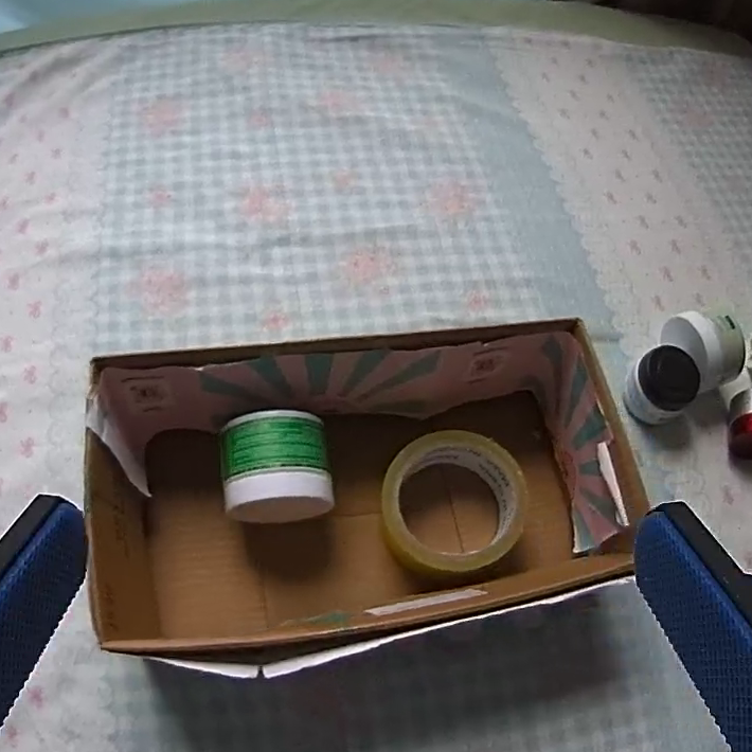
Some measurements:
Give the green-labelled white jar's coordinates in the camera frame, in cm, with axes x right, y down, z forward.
(-5.3, 8.7, 37.7)
